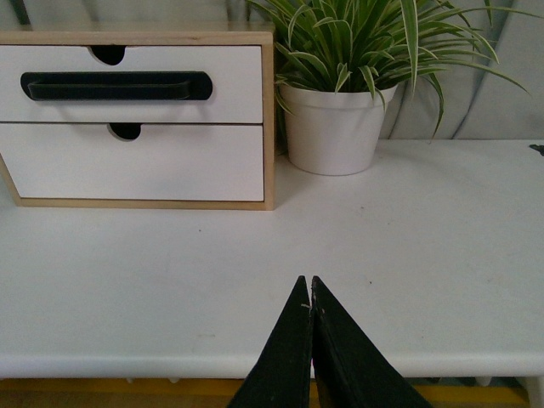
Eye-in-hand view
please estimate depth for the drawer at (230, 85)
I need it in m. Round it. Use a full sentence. The drawer at (230, 85) is at a depth of 0.36 metres.
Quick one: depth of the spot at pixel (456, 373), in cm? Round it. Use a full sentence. The distance from the camera to the spot at pixel (456, 373) is 26 centimetres.
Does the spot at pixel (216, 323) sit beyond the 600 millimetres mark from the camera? nope
